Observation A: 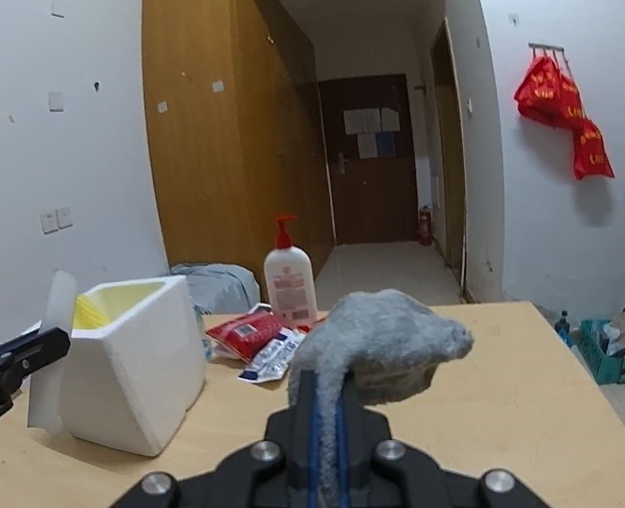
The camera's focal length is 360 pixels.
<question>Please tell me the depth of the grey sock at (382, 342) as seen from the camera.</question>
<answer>About 13.0 cm.</answer>
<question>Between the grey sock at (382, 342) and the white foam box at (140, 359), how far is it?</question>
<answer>About 30.9 cm.</answer>
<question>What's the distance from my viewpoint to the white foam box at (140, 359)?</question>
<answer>About 33.9 cm.</answer>
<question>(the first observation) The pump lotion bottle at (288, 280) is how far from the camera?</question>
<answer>About 60.2 cm.</answer>
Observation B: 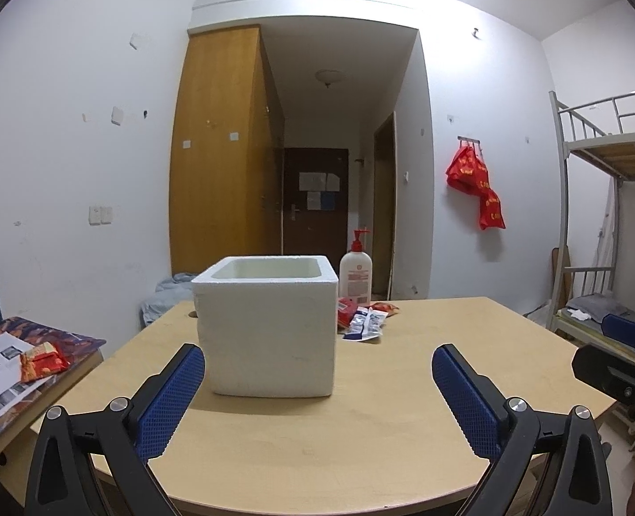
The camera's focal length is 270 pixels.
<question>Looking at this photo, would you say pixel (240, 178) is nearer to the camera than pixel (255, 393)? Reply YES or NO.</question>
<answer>NO.</answer>
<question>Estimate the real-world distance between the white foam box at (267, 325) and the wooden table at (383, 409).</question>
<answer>About 18.0 cm.</answer>
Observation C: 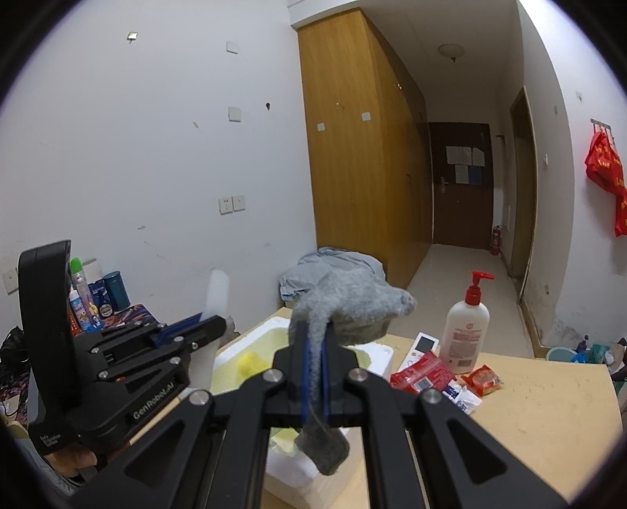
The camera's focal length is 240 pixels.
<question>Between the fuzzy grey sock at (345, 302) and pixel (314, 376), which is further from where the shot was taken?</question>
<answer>The fuzzy grey sock at (345, 302).</answer>
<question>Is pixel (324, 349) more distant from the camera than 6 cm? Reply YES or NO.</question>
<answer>YES.</answer>
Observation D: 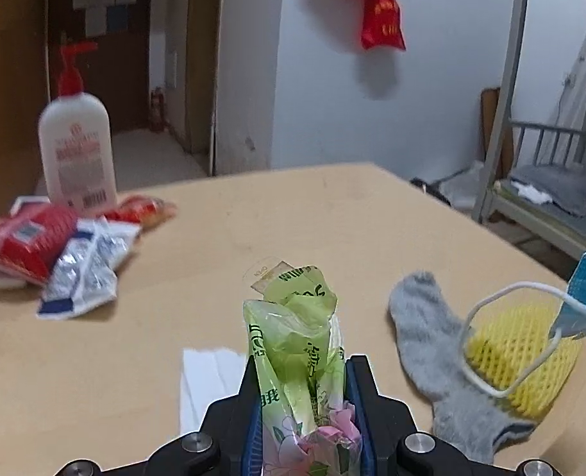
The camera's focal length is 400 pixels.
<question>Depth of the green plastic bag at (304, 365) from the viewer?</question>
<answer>About 10.7 cm.</answer>
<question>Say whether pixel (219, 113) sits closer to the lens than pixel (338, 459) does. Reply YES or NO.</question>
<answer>NO.</answer>
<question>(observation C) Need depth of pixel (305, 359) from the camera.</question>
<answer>About 8.7 cm.</answer>
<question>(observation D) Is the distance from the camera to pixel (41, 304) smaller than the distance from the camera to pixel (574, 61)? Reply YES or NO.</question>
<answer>YES.</answer>
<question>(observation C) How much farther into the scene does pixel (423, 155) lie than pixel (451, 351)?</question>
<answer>About 235.9 cm.</answer>
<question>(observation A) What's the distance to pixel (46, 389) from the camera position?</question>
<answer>About 16.3 cm.</answer>
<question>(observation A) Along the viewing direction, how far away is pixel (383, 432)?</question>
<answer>About 8.2 cm.</answer>
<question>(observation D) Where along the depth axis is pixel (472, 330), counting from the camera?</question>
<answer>About 29.4 cm.</answer>
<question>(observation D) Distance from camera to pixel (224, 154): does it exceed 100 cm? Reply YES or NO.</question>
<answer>YES.</answer>
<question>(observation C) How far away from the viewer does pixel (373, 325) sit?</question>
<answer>About 13.1 cm.</answer>
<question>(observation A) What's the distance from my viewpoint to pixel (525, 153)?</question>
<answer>About 140.0 cm.</answer>
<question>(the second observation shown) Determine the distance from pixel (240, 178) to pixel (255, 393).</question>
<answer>About 166.9 cm.</answer>
